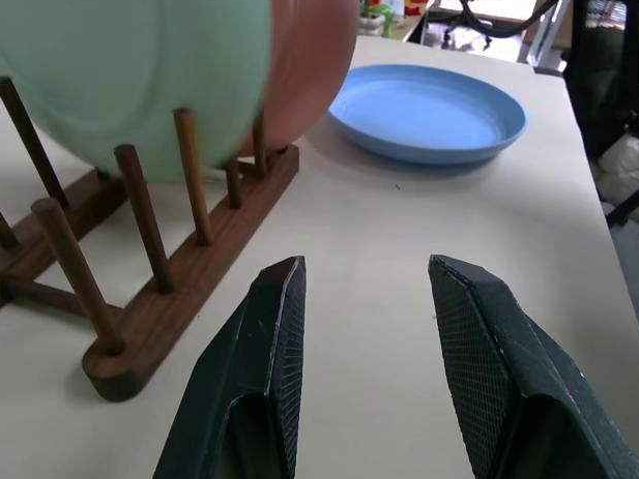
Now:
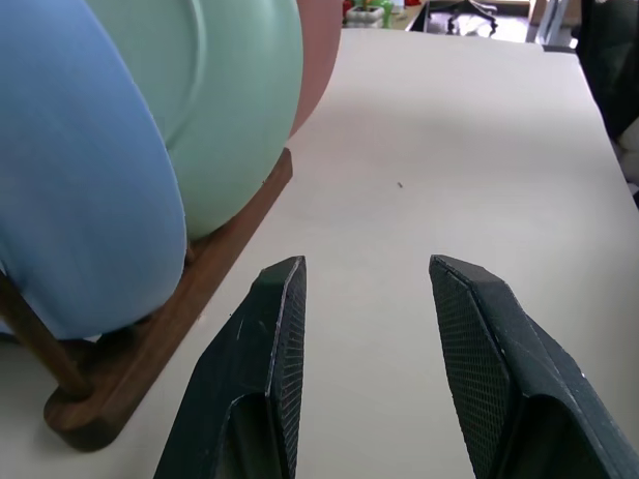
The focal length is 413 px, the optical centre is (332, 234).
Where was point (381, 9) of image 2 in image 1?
[382, 17]
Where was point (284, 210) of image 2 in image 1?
[290, 203]
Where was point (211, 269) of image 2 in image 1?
[226, 250]
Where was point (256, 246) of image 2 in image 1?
[264, 233]
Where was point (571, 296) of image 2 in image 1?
[541, 294]
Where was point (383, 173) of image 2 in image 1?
[381, 175]
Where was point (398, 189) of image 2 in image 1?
[394, 191]
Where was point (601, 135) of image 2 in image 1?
[579, 155]
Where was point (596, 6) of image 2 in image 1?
[585, 31]
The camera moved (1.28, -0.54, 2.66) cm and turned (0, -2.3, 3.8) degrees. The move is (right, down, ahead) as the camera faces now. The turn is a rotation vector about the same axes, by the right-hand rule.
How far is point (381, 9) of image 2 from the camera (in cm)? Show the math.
In image 1: (382, 17)
Lens distortion: small
Corrected for the turn = (382, 17) rotated by (0, 2.3, -3.8) degrees = (384, 13)
Disparity in y = 13 − 9 = 4 px, too small to triangulate
Depth ≈ 117.5 cm
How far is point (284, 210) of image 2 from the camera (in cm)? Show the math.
In image 1: (290, 203)
Lens distortion: small
Corrected for the turn = (290, 203) rotated by (0, 2.3, -3.8) degrees = (305, 205)
Disparity in x = 305 − 284 = 21 px
Pixels from centre = 305 − 332 = -27 px
Depth = (focal length × move right − pixels from centre × move ahead) / disparity = (413 × 1.28 − (-27) × 2.66) / 21 = (528.64 − (-71.82)) / 21 = 600.46 / 21 = 28.6 cm
